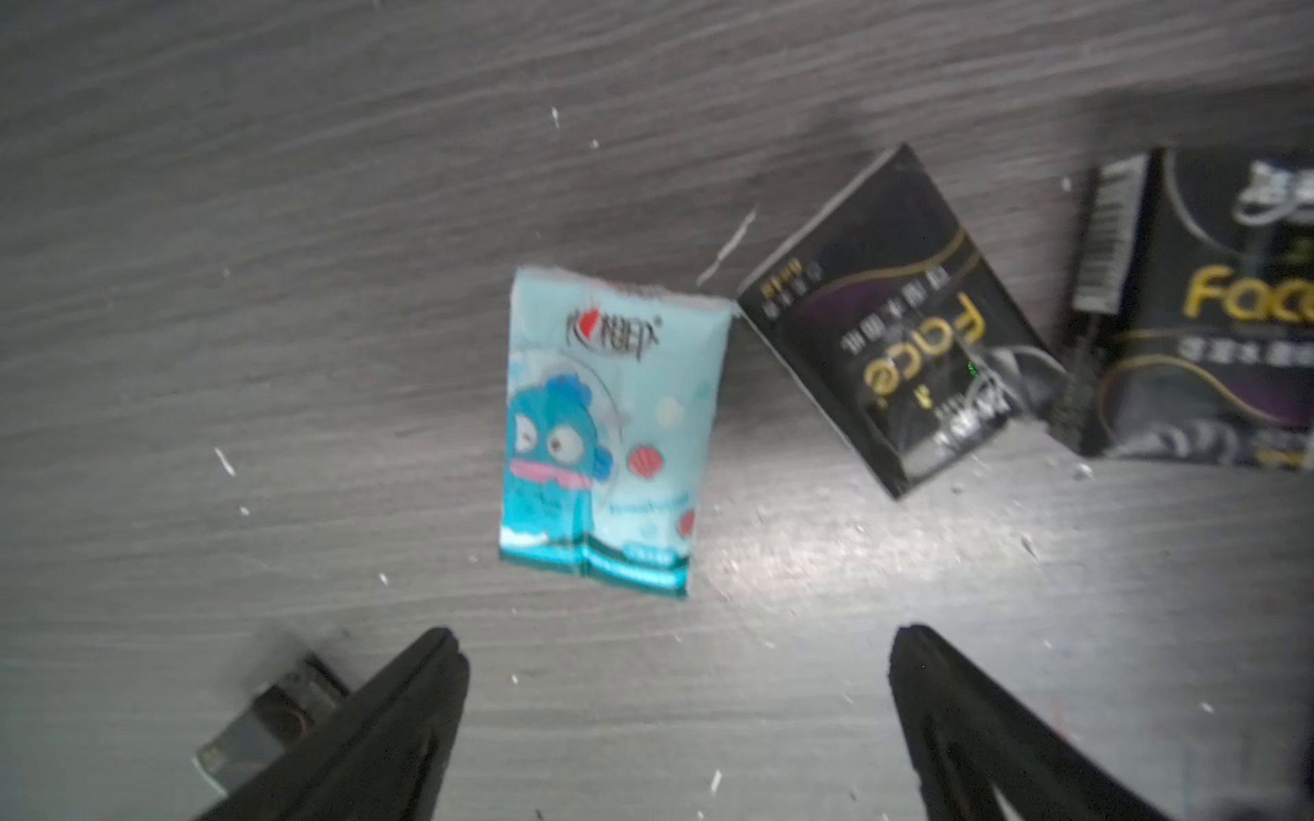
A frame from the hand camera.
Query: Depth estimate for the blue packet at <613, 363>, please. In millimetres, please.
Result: 104 millimetres
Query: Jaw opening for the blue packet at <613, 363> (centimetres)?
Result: 4.9 centimetres
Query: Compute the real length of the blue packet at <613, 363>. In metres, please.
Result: 0.069 metres
